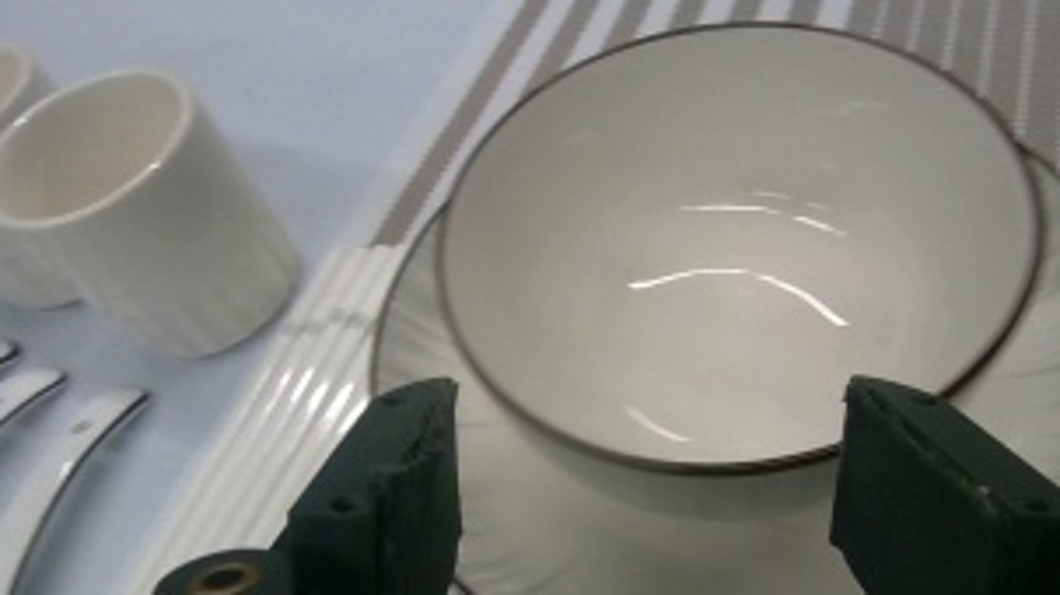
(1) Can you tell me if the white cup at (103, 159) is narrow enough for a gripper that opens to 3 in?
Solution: Yes
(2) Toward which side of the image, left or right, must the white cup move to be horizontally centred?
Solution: right
